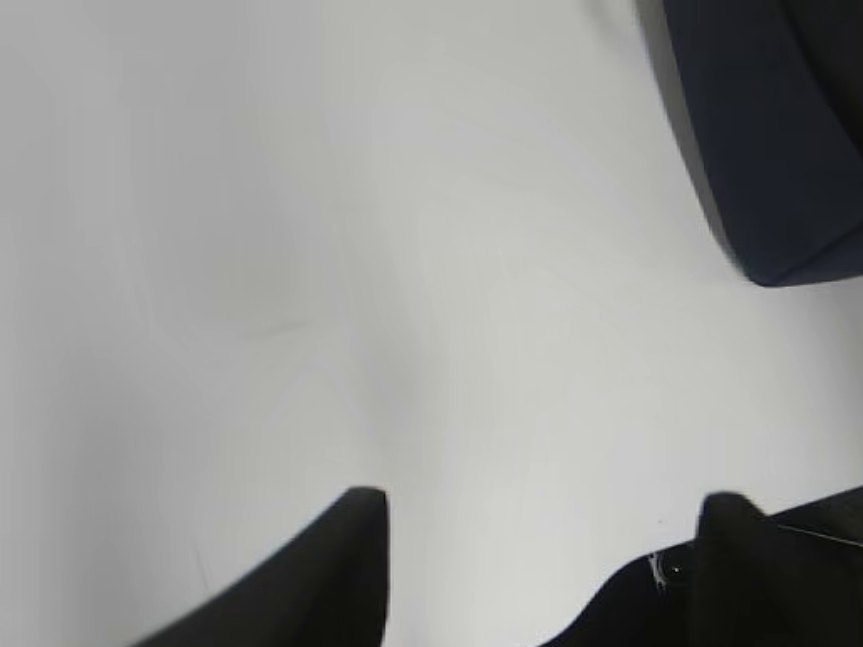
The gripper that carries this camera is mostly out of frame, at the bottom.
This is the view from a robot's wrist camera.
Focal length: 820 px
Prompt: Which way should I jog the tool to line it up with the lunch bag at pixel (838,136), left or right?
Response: Right.

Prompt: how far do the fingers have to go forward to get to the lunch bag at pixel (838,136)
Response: 24.6 cm.

